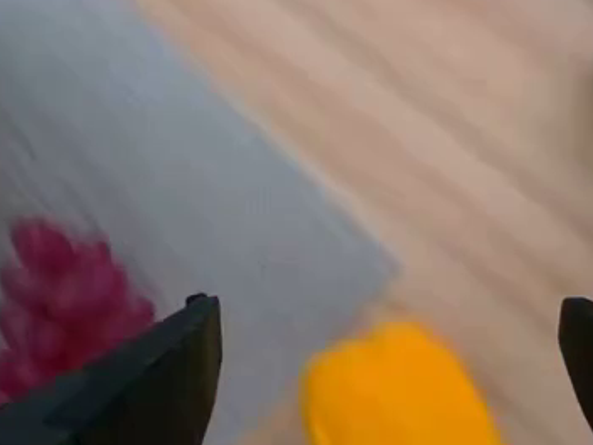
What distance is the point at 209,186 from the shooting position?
285mm

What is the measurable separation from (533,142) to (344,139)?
98 millimetres

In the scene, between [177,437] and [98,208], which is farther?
[98,208]

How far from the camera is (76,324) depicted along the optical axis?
0.23 metres

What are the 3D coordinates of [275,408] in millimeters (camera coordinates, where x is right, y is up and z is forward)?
(-9, -84, 249)

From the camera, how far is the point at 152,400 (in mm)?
76

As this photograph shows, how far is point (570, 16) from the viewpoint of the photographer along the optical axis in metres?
0.29

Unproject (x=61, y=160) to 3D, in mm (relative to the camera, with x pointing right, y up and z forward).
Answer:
(-122, 32, 297)

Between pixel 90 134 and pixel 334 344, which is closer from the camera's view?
pixel 334 344

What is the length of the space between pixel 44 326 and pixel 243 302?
8.4cm

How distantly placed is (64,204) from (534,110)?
24.8 cm

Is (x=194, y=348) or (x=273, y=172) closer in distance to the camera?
(x=194, y=348)

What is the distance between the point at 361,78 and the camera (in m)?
0.29

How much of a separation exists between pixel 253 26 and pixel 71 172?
12.5 cm

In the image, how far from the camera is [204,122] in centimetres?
29.6

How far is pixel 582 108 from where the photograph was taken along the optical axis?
27.3 centimetres

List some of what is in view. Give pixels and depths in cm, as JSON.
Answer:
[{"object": "yellow pepper", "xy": [403, 425], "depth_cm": 19.3}]

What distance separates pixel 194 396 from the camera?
91 mm
